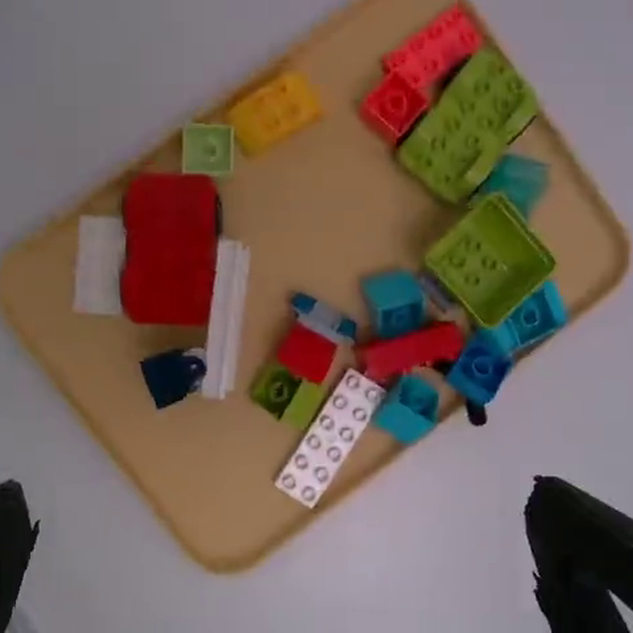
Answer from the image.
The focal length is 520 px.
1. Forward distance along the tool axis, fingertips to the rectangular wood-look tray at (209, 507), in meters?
0.194
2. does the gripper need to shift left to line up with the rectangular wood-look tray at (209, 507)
Yes.
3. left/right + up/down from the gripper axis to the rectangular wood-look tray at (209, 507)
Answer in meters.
0.049 to the left; 0.201 down
